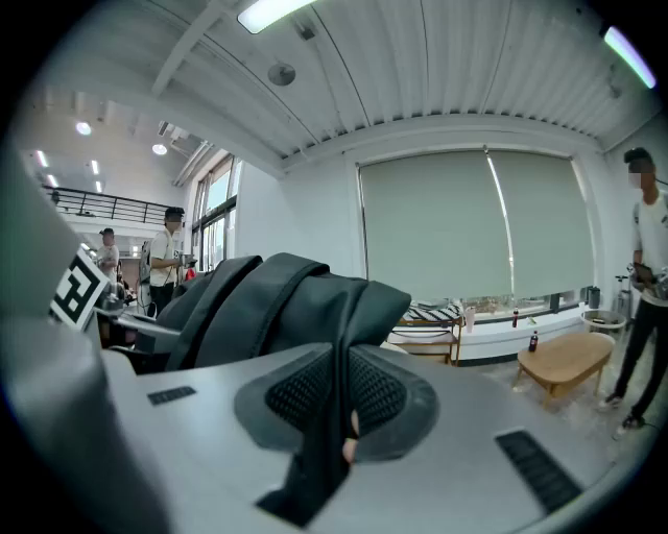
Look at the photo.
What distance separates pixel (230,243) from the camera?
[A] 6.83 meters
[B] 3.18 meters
B
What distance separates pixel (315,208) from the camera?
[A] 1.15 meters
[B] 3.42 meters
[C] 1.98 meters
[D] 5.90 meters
C
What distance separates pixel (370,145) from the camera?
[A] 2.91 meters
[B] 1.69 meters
B
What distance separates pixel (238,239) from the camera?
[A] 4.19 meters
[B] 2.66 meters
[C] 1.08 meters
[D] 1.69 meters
B
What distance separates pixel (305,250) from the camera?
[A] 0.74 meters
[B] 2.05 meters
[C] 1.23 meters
B
